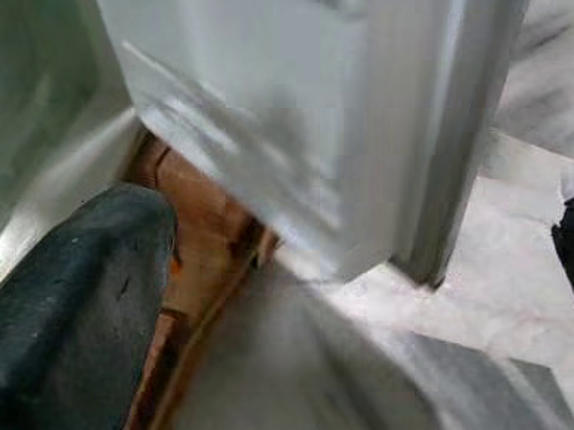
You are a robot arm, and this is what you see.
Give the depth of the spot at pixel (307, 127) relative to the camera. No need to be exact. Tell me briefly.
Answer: Depth: 16 in.
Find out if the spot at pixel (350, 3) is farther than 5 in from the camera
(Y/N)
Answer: Y
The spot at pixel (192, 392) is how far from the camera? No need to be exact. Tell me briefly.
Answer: It's about 31 in away.
